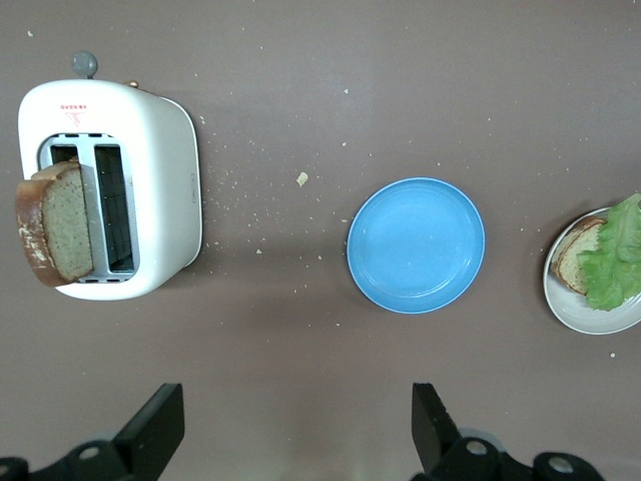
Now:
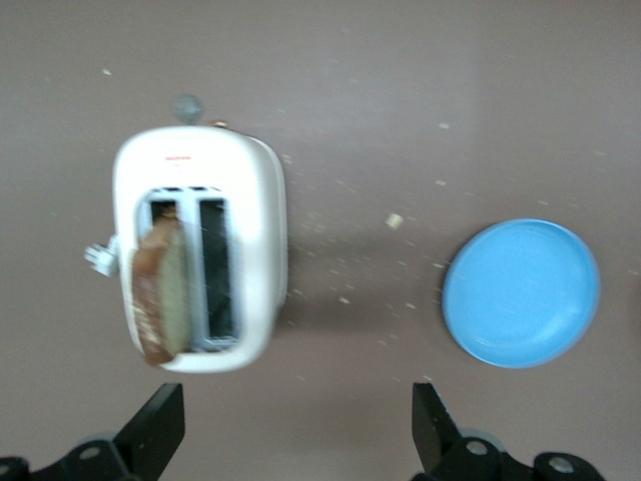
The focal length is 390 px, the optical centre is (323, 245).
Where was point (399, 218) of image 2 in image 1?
[307, 177]
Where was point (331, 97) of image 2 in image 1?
[241, 63]
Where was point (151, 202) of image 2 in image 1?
[53, 147]
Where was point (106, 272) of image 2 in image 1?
hidden
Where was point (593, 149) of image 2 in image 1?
[482, 116]
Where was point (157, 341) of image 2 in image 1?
[44, 258]
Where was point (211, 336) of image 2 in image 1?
[113, 268]
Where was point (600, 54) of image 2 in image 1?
[485, 29]
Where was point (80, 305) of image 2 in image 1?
[13, 253]
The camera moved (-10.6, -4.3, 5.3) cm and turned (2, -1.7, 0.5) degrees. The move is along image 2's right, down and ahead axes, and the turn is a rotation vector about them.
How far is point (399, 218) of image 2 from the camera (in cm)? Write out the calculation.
Same point in image 1: (307, 177)
Lens distortion: small
Corrected for the turn = (307, 177) rotated by (-2, 1.7, -0.5) degrees = (318, 191)
Disparity in x = 318 − 399 = -81 px
Pixels from centre = 318 − 323 = -5 px
Depth = (focal length × move right − pixels from centre × move ahead) ÷ disparity = (390 × (-10.6) − (-5) × 5.3) ÷ (-81) = (-4134 − (-26.5)) ÷ (-81) = -4107.5 ÷ (-81) = 50.7 cm
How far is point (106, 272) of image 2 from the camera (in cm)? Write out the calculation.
Same point in image 1: hidden, so can't triangulate
Depth ≈ 48.0 cm
